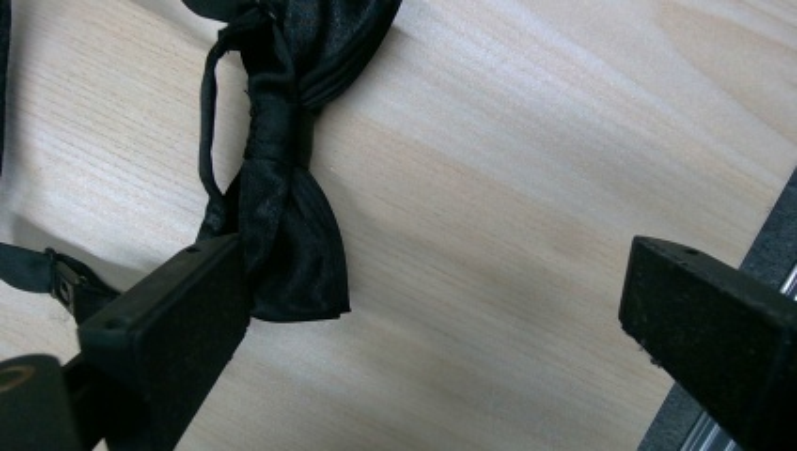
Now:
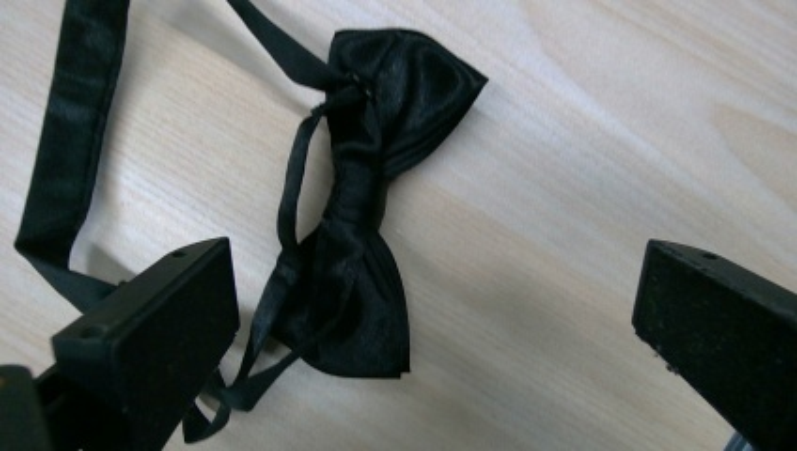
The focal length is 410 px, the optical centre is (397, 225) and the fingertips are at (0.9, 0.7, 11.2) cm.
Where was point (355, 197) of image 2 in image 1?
[272, 131]
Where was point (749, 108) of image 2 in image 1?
[694, 2]
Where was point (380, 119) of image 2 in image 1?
[291, 44]
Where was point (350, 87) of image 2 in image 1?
[252, 10]
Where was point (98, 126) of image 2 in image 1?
[1, 87]
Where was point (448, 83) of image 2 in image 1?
[367, 4]
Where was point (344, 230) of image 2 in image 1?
[266, 167]
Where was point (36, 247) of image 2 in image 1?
out of view
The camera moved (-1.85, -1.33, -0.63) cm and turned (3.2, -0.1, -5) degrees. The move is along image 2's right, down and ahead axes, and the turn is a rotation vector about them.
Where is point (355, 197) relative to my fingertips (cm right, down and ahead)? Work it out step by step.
In image 1: (272, 131)
Lens distortion: small
Corrected for the turn = (272, 131) rotated by (-3.2, 0.1, 5) degrees = (282, 145)
Parallax in x = 282 − 355 = -73 px
Pixels from centre = 282 − 397 = -115 px
Depth = (focal length × move right − pixels from centre × move ahead) ÷ parallax = (410 × (-1.85) − (-115) × (-0.63)) ÷ (-73) = (-758.5 − 72.45) ÷ (-73) = -830.95 ÷ (-73) = 11.4 cm
Right of the camera = (x − centre x) × depth ÷ focal length = (355 − 397) × 11.4 ÷ 410 = -1.2 cm
Down from the camera = (y − centre y) × depth ÷ focal length = (197 − 225) × 11.4 ÷ 410 = -0.8 cm
From the fingertips = (right, down, depth) − fingertips = (-1.2, -0.8, 11.4) − (0.9, 0.7, 11.2) = (-2.1, -1.5, 0.2) cm
Would closing now pinch that exact spot? maybe
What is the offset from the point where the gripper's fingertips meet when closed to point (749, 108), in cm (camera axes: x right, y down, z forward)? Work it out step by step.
In image 1: (694, 2)
Lens distortion: small
Corrected for the turn = (694, 2) rotated by (-3.2, 0.1, 5) degrees = (704, 56)
Parallax in y = 56 − 108 = -52 px
Pixels from centre = 56 − 225 = -169 px
Depth = (focal length × move down − pixels from centre × move ahead) ÷ parallax = (410 × (-1.33) − (-169) × (-0.63)) ÷ (-52) = (-545.3 − 106.47) ÷ (-52) = -651.77 ÷ (-52) = 12.5 cm
Right of the camera = (x − centre x) × depth ÷ focal length = (749 − 397) × 12.5 ÷ 410 = 10.7 cm
Down from the camera = (y − centre y) × depth ÷ focal length = (108 − 225) × 12.5 ÷ 410 = -3.6 cm
From the fingertips = (right, down, depth) − fingertips = (10.7, -3.6, 12.5) − (0.9, 0.7, 11.2) = (9.8, -4.3, 1.3) cm
Would closing now pinch that exact spot? no
